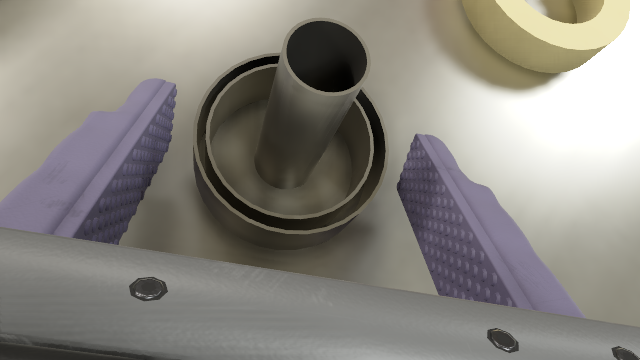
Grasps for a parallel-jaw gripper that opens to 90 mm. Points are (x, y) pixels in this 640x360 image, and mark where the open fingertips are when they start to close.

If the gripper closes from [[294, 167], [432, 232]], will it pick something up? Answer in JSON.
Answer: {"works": false, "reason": "finger_hits_object"}

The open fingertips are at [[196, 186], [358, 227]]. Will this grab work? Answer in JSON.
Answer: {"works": false, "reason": "misses"}

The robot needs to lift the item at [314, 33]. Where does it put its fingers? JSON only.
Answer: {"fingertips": [[236, 80], [372, 137]]}

